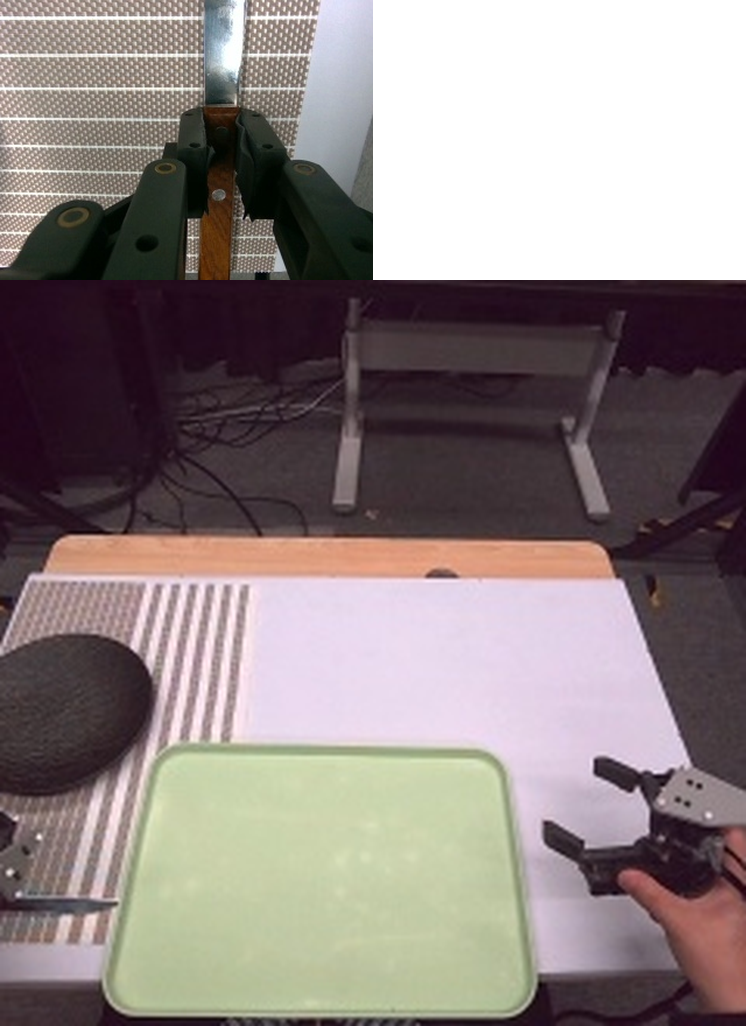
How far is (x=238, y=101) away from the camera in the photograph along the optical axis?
0.320ft

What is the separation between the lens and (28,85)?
10.6 cm

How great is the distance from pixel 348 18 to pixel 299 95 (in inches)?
1.27

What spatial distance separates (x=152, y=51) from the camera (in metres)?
0.10

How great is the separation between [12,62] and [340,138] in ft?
0.46

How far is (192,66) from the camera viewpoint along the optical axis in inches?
3.91

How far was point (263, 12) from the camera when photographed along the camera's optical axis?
9.0 centimetres

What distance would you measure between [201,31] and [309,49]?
0.138ft

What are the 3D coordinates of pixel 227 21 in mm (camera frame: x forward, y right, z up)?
(90, 15, 43)

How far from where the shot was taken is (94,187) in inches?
4.95

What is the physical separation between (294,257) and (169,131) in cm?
6.8

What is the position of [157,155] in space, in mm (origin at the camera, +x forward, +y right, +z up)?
(117, -13, -7)

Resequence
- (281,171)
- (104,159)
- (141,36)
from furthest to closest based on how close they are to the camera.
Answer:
1. (104,159)
2. (141,36)
3. (281,171)

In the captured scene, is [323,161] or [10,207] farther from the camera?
[10,207]

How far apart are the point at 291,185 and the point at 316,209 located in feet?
0.04

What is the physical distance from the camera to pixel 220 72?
0.10m

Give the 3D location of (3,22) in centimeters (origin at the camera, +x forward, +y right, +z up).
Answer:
(9.7, -6.7, 4.3)

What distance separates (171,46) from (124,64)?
0.066 feet

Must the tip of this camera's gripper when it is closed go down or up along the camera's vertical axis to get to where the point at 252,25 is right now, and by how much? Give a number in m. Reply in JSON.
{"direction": "up", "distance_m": 0.038}

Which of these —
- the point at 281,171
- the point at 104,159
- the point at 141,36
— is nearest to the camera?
the point at 281,171

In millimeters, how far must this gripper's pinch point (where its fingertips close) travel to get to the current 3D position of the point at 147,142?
30

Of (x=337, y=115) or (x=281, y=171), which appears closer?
(x=281, y=171)

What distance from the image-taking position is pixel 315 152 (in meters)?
0.11

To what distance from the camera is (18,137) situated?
116mm

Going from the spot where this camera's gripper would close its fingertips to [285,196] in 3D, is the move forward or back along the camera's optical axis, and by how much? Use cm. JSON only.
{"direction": "back", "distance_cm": 3.4}

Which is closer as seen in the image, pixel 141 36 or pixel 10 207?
pixel 141 36

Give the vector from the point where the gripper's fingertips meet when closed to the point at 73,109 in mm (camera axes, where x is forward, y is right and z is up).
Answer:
(2, -59, 8)
